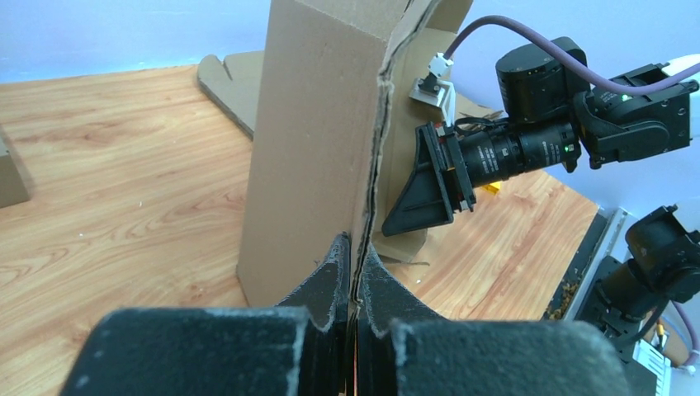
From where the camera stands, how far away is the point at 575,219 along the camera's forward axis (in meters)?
0.644

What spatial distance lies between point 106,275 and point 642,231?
602 mm

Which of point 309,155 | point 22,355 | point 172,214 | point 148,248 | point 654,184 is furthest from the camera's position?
point 654,184

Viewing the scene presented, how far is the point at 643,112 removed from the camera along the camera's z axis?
28.7 centimetres

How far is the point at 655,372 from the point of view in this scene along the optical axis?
0.434m

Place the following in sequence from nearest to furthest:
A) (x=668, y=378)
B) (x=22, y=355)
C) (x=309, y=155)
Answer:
(x=309, y=155) → (x=22, y=355) → (x=668, y=378)

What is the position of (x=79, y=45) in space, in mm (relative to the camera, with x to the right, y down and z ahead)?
(-416, -235, 529)

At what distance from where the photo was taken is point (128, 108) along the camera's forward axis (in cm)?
51.5

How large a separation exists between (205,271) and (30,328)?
5.41 inches

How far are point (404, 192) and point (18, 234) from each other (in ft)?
1.216

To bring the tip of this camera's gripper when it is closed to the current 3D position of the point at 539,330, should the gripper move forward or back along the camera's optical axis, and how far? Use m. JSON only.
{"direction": "back", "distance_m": 0.117}

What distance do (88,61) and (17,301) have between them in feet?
1.369

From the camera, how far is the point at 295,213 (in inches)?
8.23

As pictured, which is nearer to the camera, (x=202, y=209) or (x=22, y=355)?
(x=22, y=355)

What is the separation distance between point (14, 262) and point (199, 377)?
41.1 cm

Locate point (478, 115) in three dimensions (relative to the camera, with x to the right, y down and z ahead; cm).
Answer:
(27.7, -19.7, 80.8)

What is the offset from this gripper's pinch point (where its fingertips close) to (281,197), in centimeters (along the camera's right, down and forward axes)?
(-4.7, -2.0, 7.9)

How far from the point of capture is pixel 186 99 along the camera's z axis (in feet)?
1.877

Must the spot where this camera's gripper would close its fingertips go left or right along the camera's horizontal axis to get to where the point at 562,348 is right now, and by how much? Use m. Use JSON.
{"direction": "right", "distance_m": 0.020}

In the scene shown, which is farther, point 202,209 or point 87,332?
point 202,209

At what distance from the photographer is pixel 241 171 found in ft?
1.598

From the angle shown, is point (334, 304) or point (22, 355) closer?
point (334, 304)

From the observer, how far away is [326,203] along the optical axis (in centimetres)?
17.1

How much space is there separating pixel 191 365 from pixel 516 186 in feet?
2.347

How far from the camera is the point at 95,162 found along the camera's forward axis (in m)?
0.424

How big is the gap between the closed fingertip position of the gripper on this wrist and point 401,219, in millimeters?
216

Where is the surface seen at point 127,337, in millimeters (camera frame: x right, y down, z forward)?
(-21, 12, 32)
